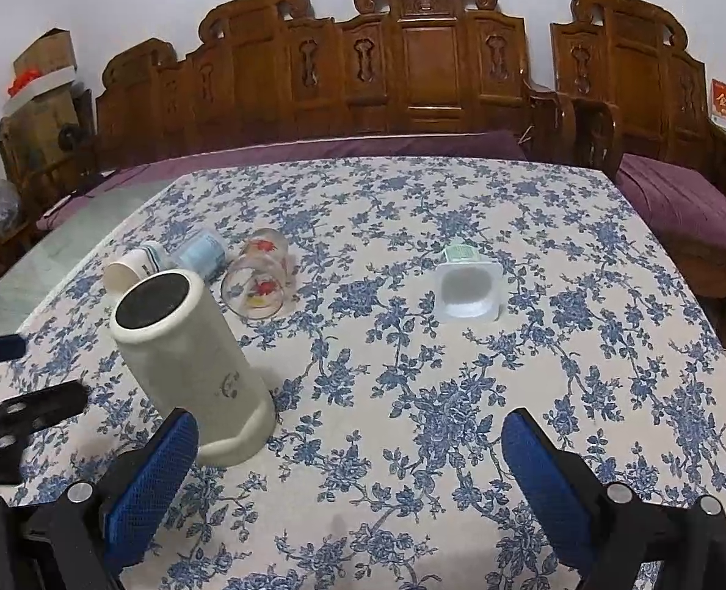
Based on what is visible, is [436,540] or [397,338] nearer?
[436,540]

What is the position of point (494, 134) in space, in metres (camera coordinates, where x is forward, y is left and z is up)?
(1.176, -0.463, 0.562)

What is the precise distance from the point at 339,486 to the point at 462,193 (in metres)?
0.486

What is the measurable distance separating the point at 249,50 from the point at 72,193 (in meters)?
1.117

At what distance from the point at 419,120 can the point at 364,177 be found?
75.7 centimetres

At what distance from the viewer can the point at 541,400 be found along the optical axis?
273mm

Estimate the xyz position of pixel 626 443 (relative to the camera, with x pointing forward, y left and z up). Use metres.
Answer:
(0.226, -0.210, -0.114)

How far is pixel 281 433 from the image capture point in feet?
0.911

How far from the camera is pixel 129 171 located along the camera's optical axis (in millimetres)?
1534

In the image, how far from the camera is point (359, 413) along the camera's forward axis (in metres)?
0.286

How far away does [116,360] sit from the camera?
356 millimetres

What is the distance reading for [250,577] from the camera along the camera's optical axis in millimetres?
185

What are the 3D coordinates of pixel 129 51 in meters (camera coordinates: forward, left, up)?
(1.331, 1.160, 1.253)

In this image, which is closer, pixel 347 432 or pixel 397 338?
pixel 347 432

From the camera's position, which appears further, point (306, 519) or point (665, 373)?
point (665, 373)

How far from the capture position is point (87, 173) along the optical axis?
1.563 m

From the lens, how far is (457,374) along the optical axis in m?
0.307

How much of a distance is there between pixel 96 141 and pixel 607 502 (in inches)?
94.36

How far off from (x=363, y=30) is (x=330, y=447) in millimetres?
1419

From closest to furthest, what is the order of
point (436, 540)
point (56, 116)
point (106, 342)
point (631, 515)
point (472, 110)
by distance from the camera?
1. point (631, 515)
2. point (436, 540)
3. point (106, 342)
4. point (472, 110)
5. point (56, 116)

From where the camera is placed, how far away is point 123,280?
16.24 inches

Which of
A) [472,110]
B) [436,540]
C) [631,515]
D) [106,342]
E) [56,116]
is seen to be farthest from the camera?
[56,116]

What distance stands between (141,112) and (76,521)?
2.038 metres
